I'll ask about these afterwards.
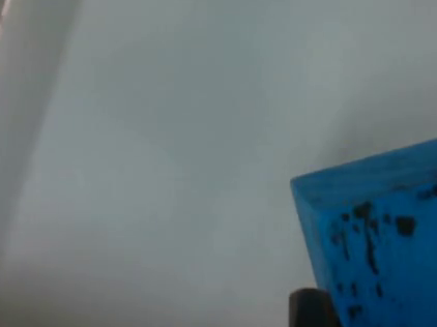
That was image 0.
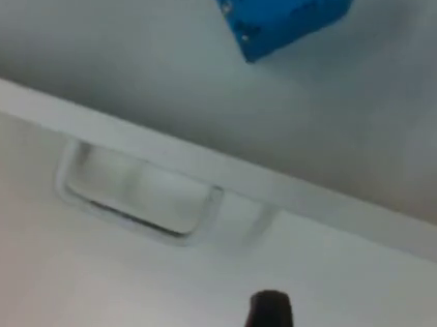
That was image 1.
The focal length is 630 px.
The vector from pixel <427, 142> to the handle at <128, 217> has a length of 137 mm.
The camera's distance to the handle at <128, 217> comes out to 278 mm.
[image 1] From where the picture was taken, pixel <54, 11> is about 296 mm away.
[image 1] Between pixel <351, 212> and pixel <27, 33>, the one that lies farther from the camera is pixel <27, 33>.
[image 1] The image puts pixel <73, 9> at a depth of 296 mm.
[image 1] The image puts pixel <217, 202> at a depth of 279 mm.
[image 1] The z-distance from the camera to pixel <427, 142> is 281 mm.
